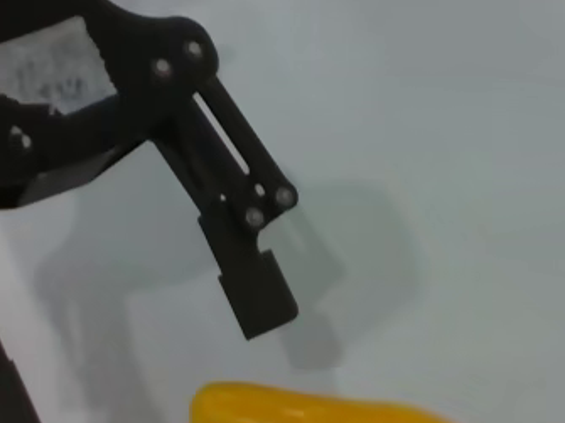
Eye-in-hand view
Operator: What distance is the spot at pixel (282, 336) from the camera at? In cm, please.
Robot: 32.2 cm from the camera.
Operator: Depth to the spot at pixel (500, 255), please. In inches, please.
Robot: That's 13.3 in.
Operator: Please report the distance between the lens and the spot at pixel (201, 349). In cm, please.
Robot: Approximately 32.0 cm.
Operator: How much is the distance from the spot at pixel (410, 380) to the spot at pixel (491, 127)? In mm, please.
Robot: That's roughly 105 mm.
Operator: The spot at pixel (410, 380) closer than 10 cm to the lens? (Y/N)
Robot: N.
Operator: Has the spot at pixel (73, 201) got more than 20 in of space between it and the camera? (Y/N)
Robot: N.
